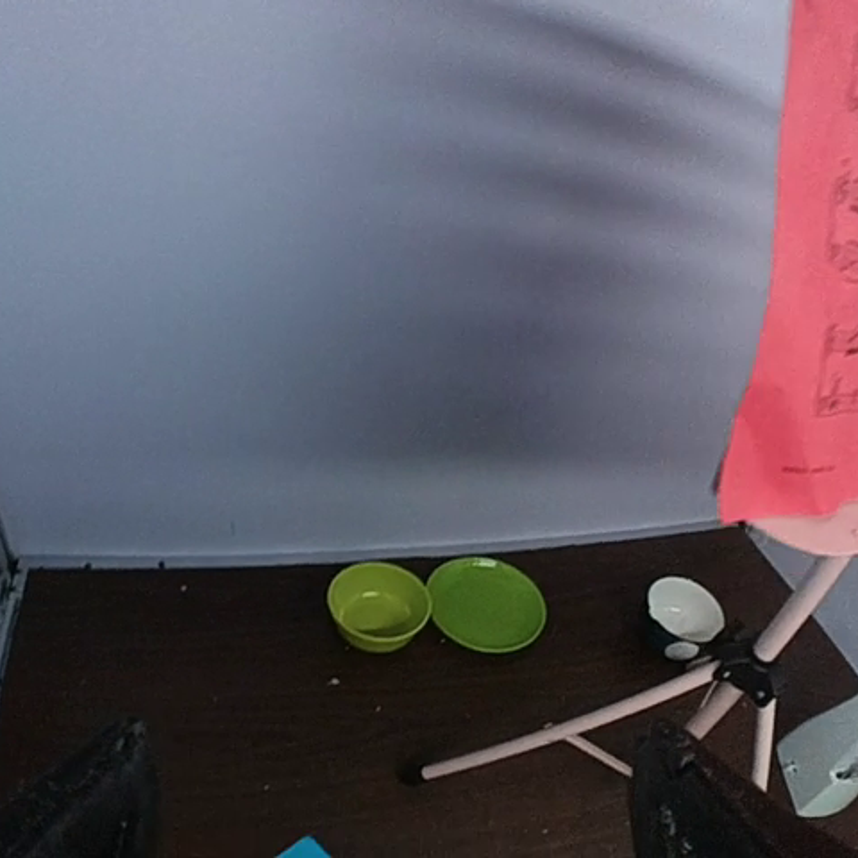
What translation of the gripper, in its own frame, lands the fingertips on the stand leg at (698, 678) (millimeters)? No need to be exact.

222 to the right; 223 down; 215 forward

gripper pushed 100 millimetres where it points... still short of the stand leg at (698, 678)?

Yes

